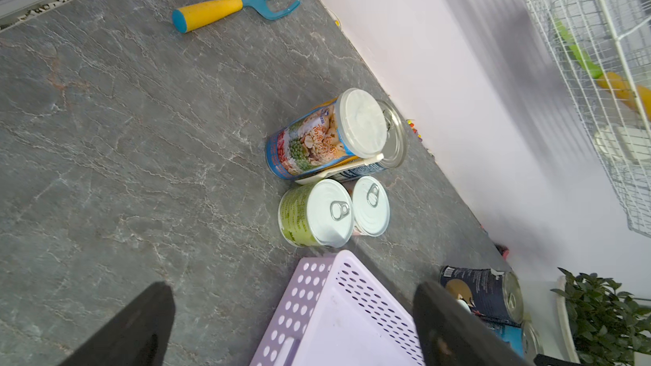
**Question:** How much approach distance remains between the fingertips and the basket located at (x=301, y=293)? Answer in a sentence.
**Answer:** The basket located at (x=301, y=293) is 13.4 centimeters ahead.

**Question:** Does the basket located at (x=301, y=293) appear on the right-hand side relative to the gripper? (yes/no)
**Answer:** yes

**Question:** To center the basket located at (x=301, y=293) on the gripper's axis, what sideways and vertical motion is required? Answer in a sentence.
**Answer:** Move the gripper 1.4 centimeters right and 18.6 centimeters down.

